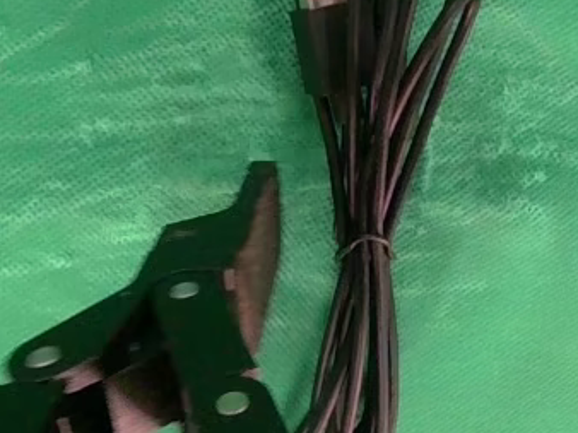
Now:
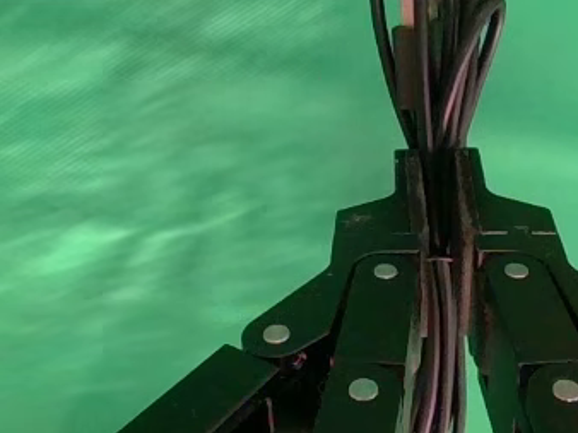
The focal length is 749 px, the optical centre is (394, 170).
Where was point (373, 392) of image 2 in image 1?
on the gripper
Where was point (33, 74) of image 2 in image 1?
out of view
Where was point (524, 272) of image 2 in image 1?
on the gripper
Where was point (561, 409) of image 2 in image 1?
on the gripper
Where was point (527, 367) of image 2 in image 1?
on the gripper
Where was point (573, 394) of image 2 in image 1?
on the gripper
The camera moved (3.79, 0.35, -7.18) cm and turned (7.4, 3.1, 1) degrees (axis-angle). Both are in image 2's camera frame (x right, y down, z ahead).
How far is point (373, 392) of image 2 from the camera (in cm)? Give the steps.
Match in image 1: it moves with the camera, so can't triangulate
Estimated depth ≈ 8.8 cm
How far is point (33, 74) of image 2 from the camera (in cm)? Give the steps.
Match in image 1: out of view, so can't triangulate
Estimated depth ≈ 22.6 cm
